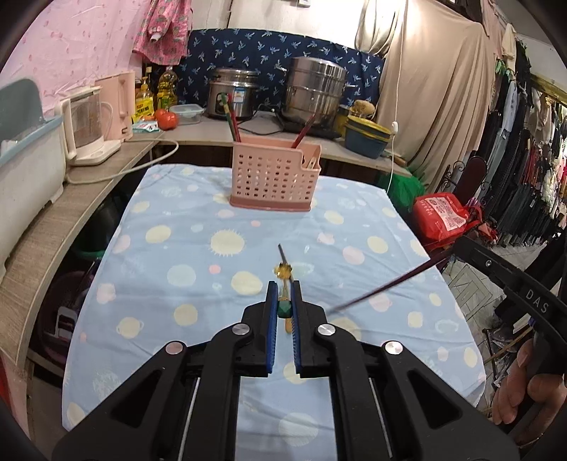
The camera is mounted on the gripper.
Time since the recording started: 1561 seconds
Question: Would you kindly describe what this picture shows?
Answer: Black robot arms reach over a table with a light blue spotted cloth and a pink basket on it, in a cluttered room with cooking pots on a counter and clothes hanging on the right.

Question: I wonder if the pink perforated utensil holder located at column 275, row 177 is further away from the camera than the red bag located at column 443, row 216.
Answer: no

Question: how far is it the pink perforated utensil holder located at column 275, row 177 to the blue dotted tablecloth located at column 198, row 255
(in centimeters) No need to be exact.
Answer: 22 cm

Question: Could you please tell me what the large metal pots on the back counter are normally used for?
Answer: Cooking food

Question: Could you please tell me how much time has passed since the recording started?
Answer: 1561 seconds have passed since the recording started.

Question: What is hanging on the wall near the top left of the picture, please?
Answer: A pink patterned cloth item

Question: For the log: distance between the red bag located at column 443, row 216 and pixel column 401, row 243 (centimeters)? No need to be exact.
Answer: 74 cm

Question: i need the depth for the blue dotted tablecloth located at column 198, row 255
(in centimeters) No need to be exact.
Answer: 35 cm

